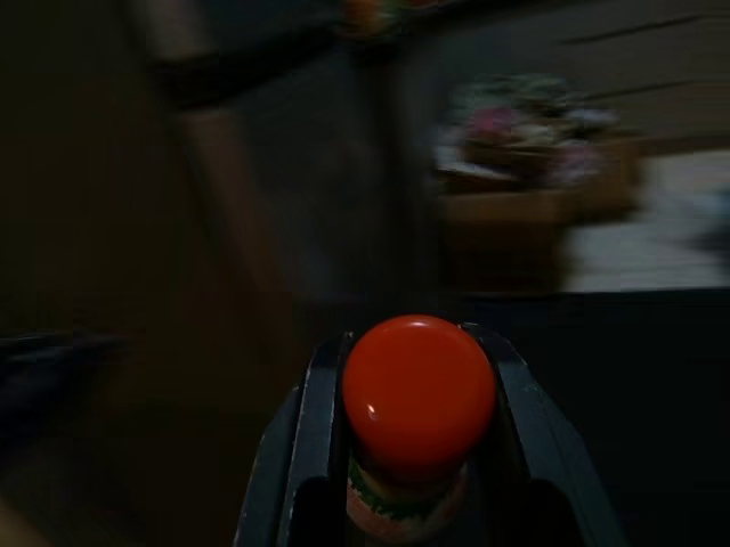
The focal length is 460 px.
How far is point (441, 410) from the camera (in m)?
0.072
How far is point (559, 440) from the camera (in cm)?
6.9
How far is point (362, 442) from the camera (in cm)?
7.4
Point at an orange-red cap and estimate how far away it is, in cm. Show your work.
Position in the image: (419, 390)
Edge pixels: (390, 319), (449, 465)
Span in the image = √((449 - 390)² + (465 - 319)²) = 157 px
True span ≈ 2.6 cm
Depth = focal length · true span / span in the image = 460 · 2.6 / 157 = 7.6 cm
